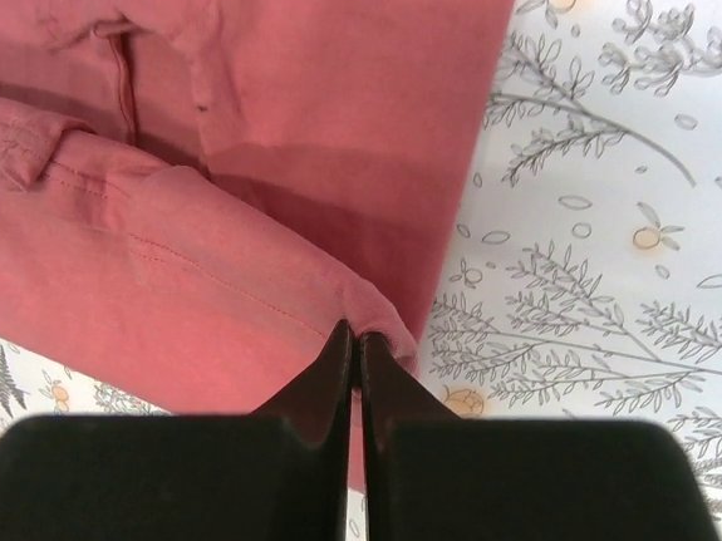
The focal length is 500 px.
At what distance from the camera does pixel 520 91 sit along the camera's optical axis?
0.574 feet

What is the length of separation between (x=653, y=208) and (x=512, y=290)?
5.9 cm

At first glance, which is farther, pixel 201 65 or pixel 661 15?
pixel 201 65

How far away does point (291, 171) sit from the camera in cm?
20.4

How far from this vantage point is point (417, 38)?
17.5 centimetres

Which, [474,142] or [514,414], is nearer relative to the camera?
[474,142]

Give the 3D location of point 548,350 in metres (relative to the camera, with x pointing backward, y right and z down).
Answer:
(-0.206, 0.079, 0.034)

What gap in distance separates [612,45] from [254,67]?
12.9cm

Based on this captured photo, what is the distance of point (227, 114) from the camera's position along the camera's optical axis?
7.90 inches

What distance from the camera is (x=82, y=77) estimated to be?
0.221m

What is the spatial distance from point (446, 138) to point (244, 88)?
83mm

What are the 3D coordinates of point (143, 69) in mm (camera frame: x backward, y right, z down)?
(-213, -95, -88)

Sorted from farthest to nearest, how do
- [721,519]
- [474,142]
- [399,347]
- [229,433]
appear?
[721,519] → [474,142] → [399,347] → [229,433]

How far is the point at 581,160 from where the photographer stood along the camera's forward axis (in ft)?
0.580

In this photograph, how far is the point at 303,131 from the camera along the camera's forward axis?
0.197 meters

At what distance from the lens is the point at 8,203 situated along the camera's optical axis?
217 millimetres

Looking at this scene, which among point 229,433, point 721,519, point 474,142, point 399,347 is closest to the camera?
point 229,433

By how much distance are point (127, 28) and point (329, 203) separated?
0.361 ft

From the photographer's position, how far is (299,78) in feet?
0.622

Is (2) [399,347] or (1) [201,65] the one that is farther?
(1) [201,65]

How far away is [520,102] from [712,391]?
136 mm

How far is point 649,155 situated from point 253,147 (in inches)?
5.92

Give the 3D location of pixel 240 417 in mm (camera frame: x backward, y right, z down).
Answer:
(-34, -8, 10)
